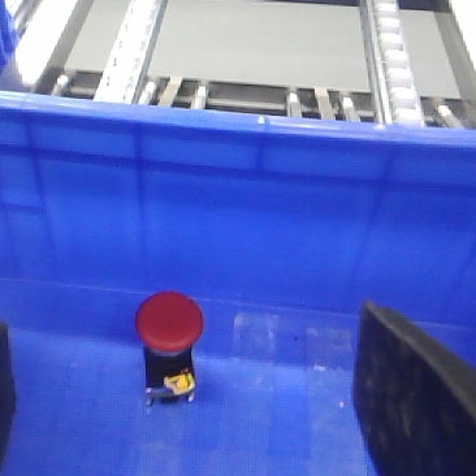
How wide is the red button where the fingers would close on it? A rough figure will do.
0.04 m
